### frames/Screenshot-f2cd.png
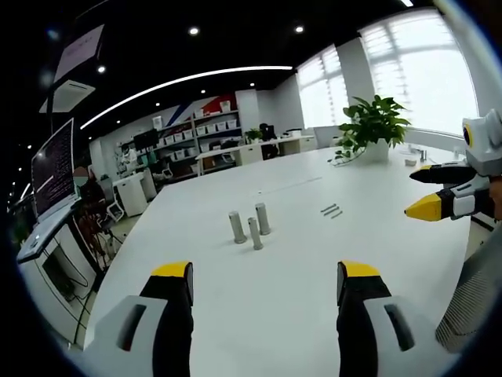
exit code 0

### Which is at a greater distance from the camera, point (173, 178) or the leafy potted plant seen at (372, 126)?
Point (173, 178).

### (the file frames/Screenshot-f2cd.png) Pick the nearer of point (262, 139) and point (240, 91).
Point (262, 139).

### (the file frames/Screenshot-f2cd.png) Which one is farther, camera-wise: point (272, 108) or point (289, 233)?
Point (272, 108).

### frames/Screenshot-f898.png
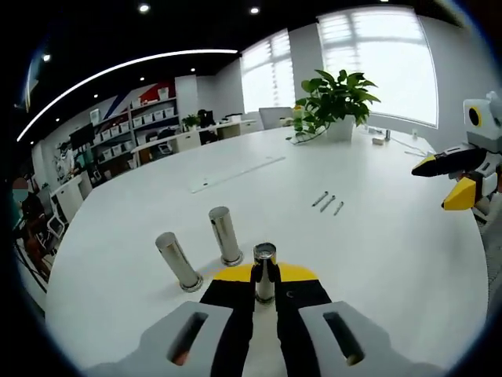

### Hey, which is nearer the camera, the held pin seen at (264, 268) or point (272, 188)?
The held pin seen at (264, 268).

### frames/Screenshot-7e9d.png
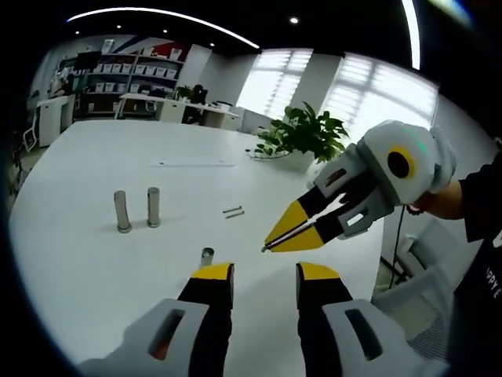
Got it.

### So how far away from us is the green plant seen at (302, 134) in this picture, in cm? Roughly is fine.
76 centimeters.

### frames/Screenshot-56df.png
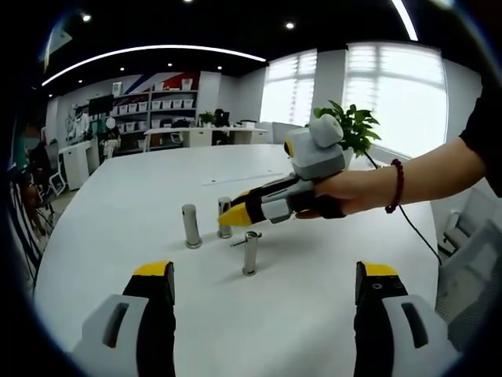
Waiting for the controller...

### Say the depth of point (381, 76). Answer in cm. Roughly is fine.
157 centimeters.

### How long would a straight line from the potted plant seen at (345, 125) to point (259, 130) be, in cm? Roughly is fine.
288 centimeters.

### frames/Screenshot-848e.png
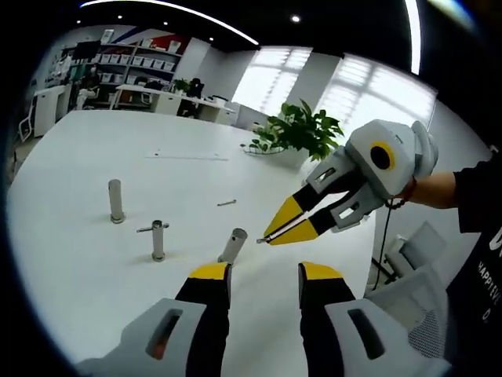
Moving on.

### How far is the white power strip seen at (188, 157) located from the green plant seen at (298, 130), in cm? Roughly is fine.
55 centimeters.

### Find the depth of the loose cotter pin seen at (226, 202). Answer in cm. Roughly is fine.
36 centimeters.

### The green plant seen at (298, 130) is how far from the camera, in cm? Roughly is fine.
78 centimeters.

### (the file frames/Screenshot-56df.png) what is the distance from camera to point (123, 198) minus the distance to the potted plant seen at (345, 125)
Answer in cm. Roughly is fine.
-38 centimeters.

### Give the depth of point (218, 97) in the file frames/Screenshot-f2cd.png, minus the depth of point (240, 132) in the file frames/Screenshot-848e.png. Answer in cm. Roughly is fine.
386 centimeters.

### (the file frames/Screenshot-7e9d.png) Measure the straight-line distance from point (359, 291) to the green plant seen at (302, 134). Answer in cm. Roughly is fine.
70 centimeters.

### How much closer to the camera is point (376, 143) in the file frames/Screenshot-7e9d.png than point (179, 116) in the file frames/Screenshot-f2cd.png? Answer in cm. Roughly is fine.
467 centimeters.

